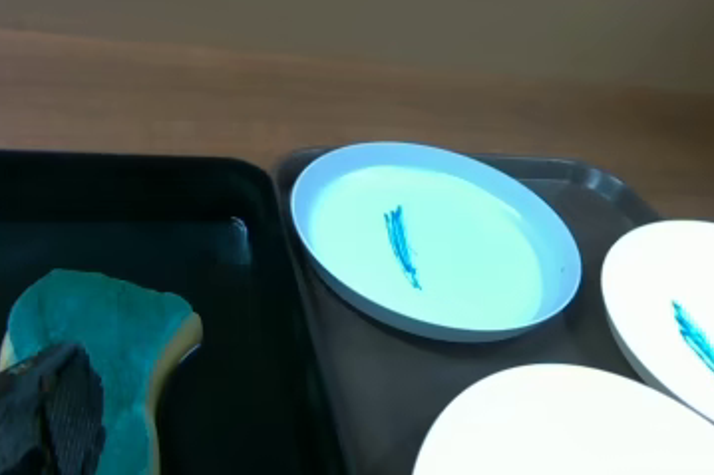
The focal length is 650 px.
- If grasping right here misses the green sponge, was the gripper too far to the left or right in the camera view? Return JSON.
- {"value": "right"}
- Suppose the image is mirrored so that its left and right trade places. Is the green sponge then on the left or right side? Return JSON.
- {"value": "right"}
